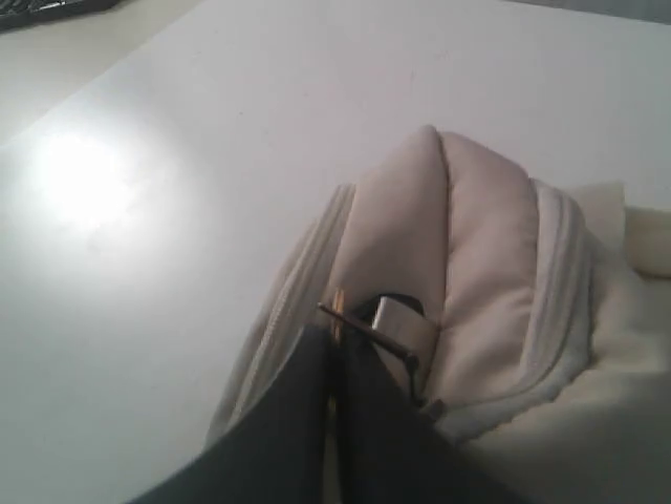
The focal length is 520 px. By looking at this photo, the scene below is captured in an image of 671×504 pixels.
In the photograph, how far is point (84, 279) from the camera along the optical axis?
483mm

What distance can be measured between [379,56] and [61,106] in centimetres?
47.4

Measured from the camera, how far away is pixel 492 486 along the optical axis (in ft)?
0.209

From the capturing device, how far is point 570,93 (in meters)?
0.418

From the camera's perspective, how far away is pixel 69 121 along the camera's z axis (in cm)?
69.5

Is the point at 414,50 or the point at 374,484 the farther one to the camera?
the point at 414,50

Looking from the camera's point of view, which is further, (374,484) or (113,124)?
(113,124)

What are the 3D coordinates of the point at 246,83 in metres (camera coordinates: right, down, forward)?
(-0.101, -0.169, 0.603)

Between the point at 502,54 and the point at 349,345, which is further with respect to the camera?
the point at 502,54

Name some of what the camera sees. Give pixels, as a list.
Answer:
- duffel bag (493, 263)

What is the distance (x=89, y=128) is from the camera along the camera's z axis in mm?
661

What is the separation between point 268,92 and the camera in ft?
1.883

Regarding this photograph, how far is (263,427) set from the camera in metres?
0.076

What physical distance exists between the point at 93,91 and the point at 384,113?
46.6 cm

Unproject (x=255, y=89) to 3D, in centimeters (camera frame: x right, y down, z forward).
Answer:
(-8.9, -15.8, 58.8)

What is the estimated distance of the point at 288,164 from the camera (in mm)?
484

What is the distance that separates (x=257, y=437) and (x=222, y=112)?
542 mm

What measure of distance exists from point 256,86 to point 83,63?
1.128 ft
